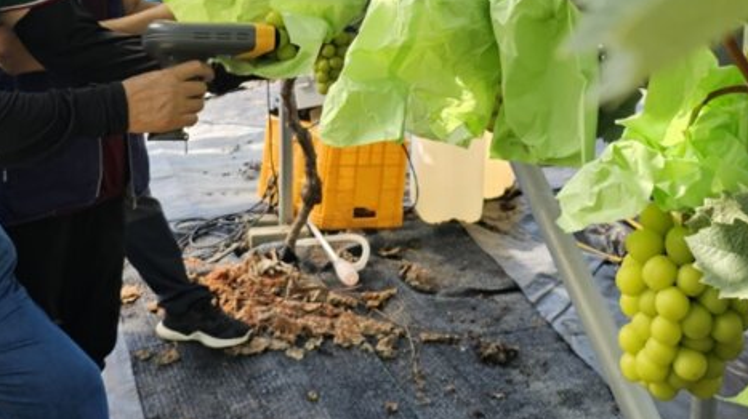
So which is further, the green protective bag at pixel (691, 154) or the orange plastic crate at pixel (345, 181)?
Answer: the orange plastic crate
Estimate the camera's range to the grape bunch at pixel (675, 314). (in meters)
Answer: roughly 1.42 meters
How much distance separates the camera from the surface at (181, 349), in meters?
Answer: roughly 3.38 meters
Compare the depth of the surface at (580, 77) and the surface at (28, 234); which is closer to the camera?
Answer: the surface at (580, 77)
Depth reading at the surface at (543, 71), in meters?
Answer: roughly 1.50 meters
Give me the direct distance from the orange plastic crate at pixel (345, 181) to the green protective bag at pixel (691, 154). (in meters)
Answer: roughly 2.67 meters
